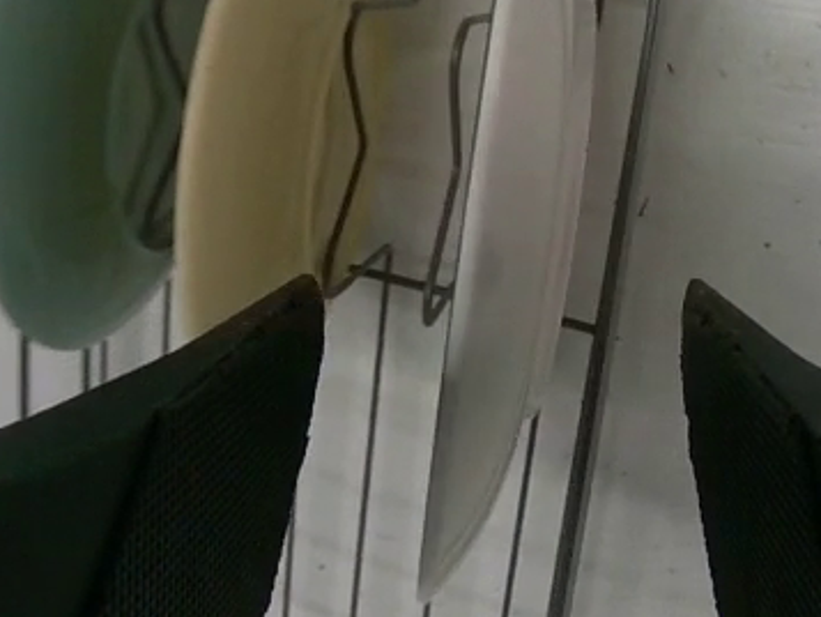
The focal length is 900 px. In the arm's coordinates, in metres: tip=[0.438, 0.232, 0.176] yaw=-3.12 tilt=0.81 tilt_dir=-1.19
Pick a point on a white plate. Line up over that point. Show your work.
White plate: pixel (513, 235)
Spot straight below the gripper: (498, 302)
Offset right in the image ≈ 0.001 m
Offset up in the image ≈ 0.010 m
Image right, in the arm's axes = (cos(yaw), sin(yaw)) = (cos(-3.12), sin(-3.12)) = (-1.000, -0.022)
Image up, in the arm's axes = (-sin(yaw), cos(yaw)) = (0.022, -1.000)
Move = offset right × image right + offset up × image up = 0.001 × (-1.000, -0.022) + 0.010 × (0.022, -1.000) = (-0.001, -0.010) m
Goal = tip + move = (0.438, 0.232) + (-0.001, -0.010) = (0.437, 0.222) m
Distance to move = √((-0.001)² + (-0.010)²) = 0.010 m
Lined up before the move (within 0.02 m)? 0.010 < 0.02, so yes
